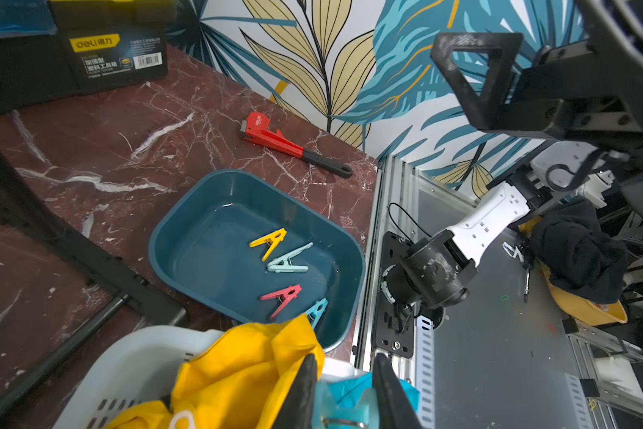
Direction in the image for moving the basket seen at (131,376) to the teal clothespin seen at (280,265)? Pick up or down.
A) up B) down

A

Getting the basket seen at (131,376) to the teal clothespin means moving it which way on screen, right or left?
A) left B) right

B

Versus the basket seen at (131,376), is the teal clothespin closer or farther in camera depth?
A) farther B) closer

A

